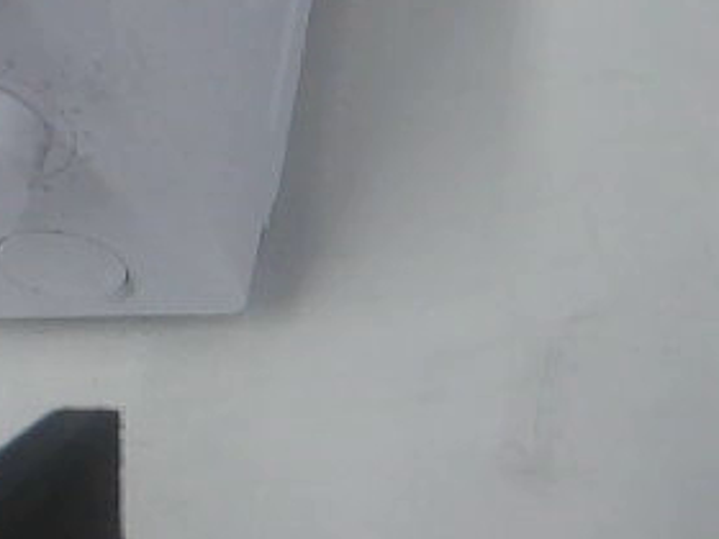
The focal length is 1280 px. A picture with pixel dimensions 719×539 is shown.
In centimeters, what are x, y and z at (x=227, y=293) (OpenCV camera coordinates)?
(-3.8, 0.7, 37.7)

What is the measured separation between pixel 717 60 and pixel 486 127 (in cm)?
8.5

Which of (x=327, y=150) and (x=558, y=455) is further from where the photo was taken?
(x=327, y=150)

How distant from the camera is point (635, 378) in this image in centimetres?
37.2

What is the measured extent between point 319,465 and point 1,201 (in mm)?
119

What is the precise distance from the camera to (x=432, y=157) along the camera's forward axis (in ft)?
1.402

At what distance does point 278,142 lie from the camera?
0.414 metres

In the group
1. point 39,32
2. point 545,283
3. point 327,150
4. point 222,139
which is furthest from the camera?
point 327,150

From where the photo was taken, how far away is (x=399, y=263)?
0.407 metres

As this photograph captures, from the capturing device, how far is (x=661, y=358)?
37.4cm

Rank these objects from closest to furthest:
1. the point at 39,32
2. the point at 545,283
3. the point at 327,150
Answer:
the point at 39,32, the point at 545,283, the point at 327,150

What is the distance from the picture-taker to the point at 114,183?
33.2 cm

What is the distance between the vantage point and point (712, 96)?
424 mm

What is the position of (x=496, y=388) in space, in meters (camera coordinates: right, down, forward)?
(0.040, 0.035, 0.377)

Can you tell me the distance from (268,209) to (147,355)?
0.057 m

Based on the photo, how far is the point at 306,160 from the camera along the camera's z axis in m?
0.435

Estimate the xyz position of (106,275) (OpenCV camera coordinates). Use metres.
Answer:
(-0.070, 0.001, 0.370)

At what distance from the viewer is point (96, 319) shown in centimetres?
41.4

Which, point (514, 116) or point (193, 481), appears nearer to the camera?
point (193, 481)

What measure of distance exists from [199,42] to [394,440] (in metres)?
0.126

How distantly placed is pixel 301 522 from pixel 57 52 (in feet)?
0.489

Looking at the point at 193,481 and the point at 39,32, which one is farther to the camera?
the point at 193,481

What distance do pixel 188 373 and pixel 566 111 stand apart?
151 millimetres
